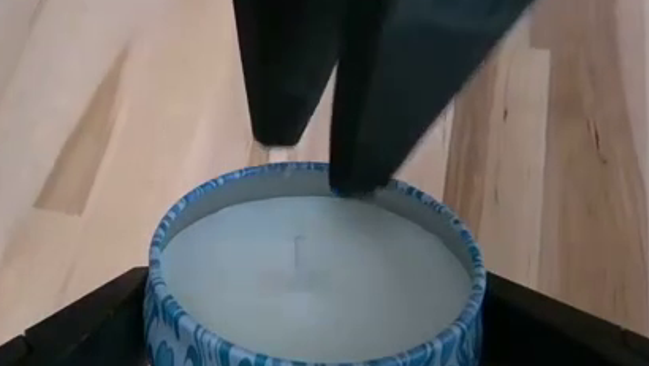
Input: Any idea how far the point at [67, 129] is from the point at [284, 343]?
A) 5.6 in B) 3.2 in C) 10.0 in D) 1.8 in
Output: C
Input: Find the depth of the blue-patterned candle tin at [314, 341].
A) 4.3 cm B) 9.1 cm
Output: B
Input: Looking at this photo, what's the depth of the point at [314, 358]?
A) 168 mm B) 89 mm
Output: B
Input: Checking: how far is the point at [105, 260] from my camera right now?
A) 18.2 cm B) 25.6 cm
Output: B
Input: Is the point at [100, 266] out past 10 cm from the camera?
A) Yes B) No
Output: A
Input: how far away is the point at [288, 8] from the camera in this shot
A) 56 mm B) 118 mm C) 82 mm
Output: B
